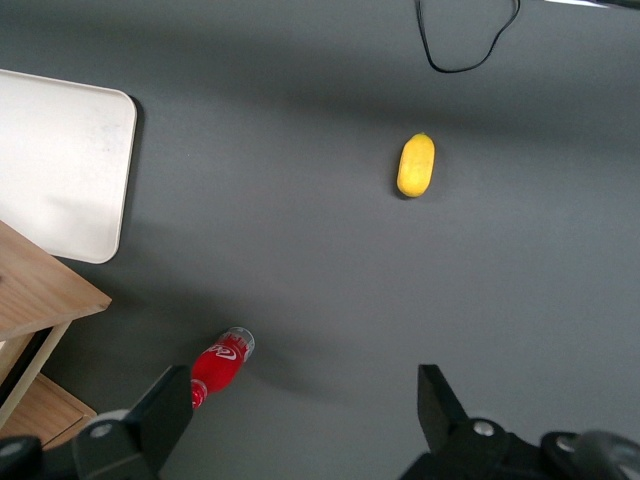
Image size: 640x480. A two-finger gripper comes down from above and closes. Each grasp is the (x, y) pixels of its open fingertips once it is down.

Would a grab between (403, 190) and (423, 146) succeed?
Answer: No

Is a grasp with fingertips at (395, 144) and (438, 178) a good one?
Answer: Yes

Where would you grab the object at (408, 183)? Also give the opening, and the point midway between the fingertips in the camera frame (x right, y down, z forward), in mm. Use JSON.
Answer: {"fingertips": [[391, 162], [435, 170]], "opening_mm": 64, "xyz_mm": [128, -106, 553]}

